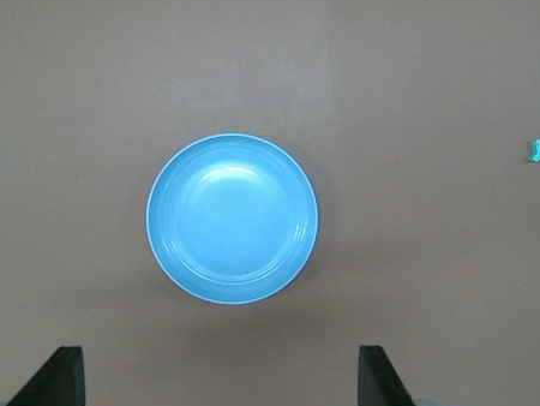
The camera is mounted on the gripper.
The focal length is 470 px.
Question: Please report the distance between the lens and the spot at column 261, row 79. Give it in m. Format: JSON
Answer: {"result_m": 0.550}

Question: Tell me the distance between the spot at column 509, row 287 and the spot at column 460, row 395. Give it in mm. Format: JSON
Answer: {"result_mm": 147}

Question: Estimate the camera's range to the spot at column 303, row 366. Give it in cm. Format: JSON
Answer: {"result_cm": 58.1}

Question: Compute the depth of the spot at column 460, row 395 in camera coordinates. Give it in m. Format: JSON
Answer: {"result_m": 0.594}

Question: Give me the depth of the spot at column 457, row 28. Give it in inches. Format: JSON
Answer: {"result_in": 21.9}

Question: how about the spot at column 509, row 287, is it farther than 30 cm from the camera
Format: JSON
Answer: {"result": true}

